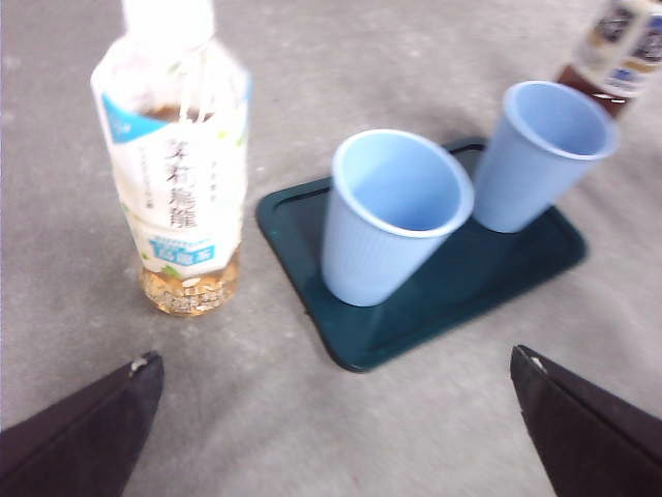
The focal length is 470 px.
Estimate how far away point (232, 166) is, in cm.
22.0
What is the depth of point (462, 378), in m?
0.337
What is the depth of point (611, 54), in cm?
37.8
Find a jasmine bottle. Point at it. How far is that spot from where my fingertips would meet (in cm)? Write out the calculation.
Where the fingertips would meet: pixel (342, 362), depth: about 12.3 cm
Jasmine bottle: pixel (182, 167), depth: about 20.2 cm
Ahead = object depth - fingertip depth = 20.2 - 12.3 = 7.9 cm
Right of the fingertips: about -6.8 cm
Down from the fingertips: about -6.5 cm
Total distance = sqrt(ahead^2 + right^2 + down^2) = sqrt(7.9^2 + (-6.8)^2 + (-6.5)^2) = 12.3 cm
